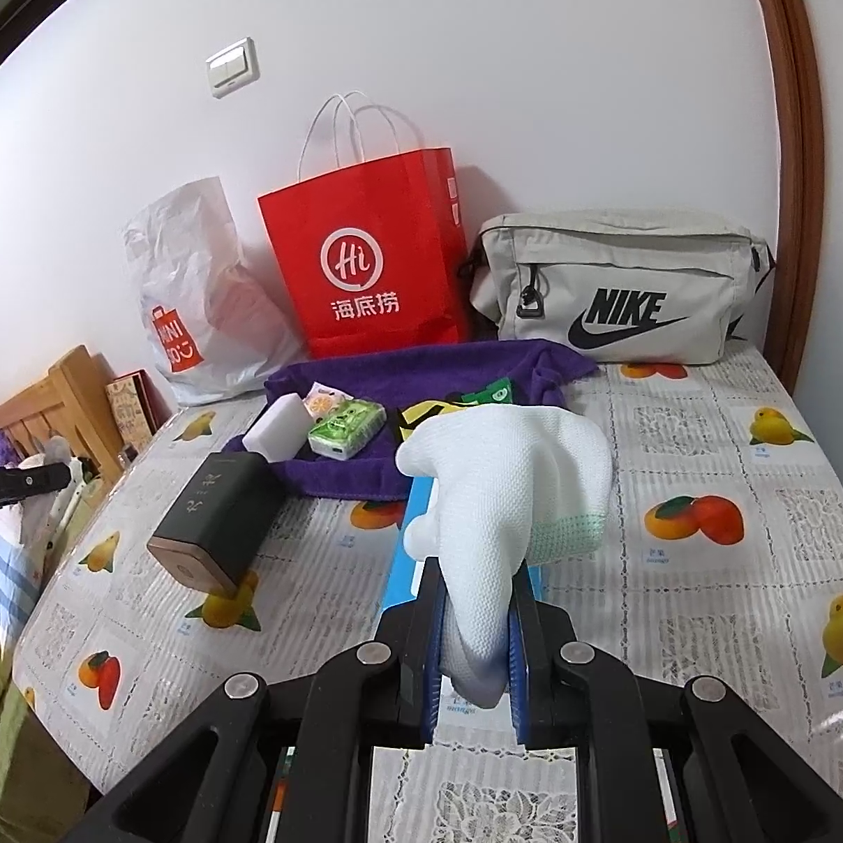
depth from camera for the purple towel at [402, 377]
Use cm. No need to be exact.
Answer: 53 centimetres
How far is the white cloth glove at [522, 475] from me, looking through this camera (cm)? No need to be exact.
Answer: 11 centimetres
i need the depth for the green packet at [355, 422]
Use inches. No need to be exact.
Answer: 17 inches
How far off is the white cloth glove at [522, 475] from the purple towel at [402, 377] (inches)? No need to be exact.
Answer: 17 inches
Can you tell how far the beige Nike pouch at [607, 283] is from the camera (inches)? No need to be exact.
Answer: 17 inches
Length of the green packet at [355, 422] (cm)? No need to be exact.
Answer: 8 centimetres
